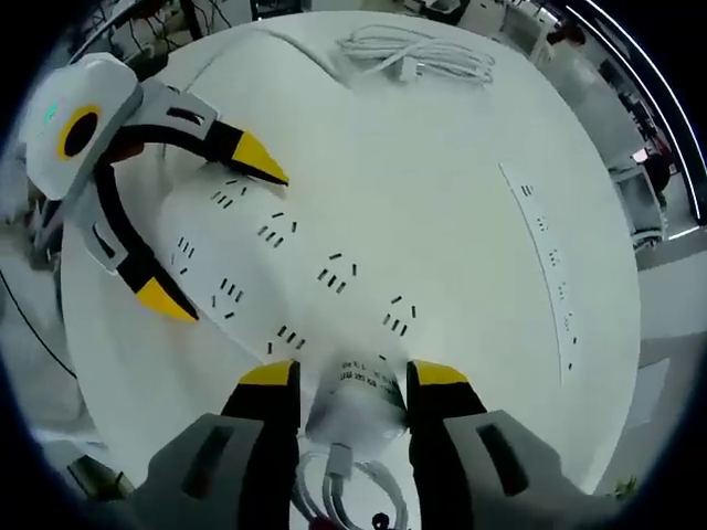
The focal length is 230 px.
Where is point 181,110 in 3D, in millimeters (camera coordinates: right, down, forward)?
(-102, -91, 88)

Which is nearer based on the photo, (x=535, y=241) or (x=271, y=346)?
(x=271, y=346)

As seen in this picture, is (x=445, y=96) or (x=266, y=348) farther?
(x=445, y=96)

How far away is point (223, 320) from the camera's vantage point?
122mm

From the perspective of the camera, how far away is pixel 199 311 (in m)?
0.14

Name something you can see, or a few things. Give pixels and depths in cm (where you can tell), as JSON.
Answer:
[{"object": "coiled white cord", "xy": [415, 55]}, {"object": "white charger", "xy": [357, 406], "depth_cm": 7.9}, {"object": "narrow white socket bar", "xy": [546, 265], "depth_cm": 19.0}]

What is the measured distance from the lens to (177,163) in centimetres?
15.9

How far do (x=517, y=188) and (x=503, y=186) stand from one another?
0.98 inches

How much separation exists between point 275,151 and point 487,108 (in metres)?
0.28

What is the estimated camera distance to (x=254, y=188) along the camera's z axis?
13.6 cm

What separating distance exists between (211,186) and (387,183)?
133 mm

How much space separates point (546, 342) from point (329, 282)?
235 mm

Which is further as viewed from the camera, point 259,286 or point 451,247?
point 451,247

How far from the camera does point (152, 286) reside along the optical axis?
0.350ft

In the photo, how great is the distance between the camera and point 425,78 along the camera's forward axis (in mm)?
218

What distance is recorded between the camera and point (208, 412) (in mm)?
129

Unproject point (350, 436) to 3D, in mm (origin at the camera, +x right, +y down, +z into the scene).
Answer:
(-1, 68, 74)

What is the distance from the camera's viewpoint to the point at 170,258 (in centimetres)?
12.3
